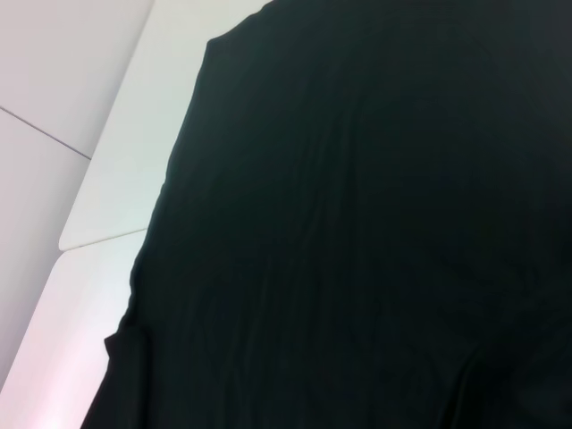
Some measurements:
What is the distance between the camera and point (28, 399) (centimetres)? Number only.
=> 66.5
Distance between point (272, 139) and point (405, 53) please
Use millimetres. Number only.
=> 155
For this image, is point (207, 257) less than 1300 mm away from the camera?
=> Yes
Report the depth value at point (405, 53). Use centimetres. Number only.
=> 46.6
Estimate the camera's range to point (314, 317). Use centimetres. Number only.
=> 40.1
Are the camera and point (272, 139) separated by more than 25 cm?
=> Yes
